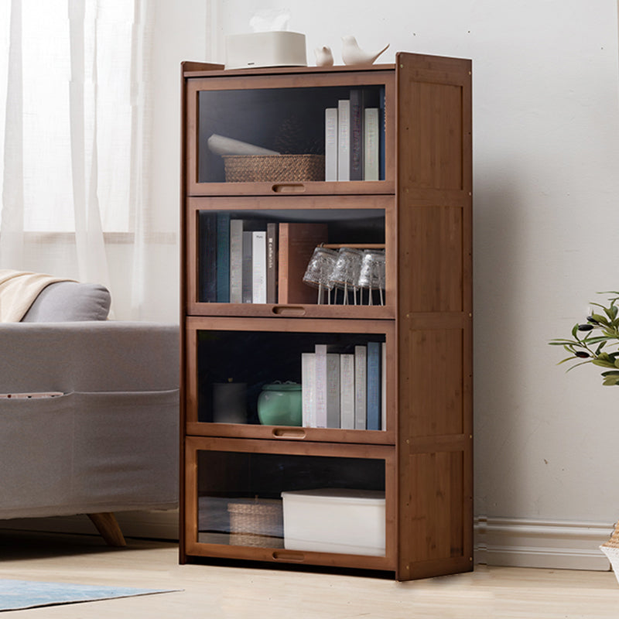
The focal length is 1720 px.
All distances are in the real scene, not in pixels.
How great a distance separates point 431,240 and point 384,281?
0.53 ft

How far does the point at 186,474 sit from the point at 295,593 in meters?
0.67

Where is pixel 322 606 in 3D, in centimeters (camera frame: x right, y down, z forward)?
(3, 66, 380)

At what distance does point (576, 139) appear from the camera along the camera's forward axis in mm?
4707

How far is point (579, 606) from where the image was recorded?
153 inches

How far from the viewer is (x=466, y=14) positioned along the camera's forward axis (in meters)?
4.88

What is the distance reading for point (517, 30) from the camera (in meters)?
4.80

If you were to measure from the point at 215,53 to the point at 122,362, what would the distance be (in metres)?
1.17

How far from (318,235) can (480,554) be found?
1020 millimetres

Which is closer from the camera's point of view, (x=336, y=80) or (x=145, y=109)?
(x=336, y=80)

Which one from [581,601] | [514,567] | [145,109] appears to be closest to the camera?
[581,601]

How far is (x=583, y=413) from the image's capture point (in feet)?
15.4

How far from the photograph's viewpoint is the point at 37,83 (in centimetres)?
568

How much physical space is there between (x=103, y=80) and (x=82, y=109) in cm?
12

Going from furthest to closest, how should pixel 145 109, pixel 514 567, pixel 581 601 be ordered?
pixel 145 109, pixel 514 567, pixel 581 601

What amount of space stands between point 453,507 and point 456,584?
25 centimetres

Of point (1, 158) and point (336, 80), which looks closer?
point (336, 80)

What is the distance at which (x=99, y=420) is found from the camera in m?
4.69

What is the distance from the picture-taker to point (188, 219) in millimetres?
4598

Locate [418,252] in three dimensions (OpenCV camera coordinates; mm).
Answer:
(275, -143, 4324)

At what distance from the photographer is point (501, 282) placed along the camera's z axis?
15.8 feet

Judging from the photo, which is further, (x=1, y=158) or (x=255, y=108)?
(x=1, y=158)

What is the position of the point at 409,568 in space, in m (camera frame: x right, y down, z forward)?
(0.25, 0.64, 4.26)
